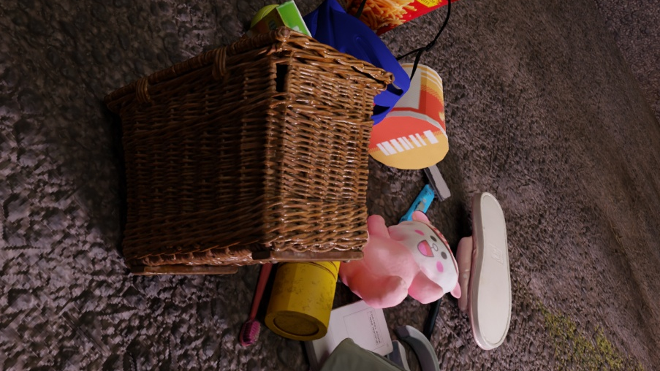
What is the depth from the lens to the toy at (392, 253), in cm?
90.2
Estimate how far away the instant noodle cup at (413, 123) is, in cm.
101.6
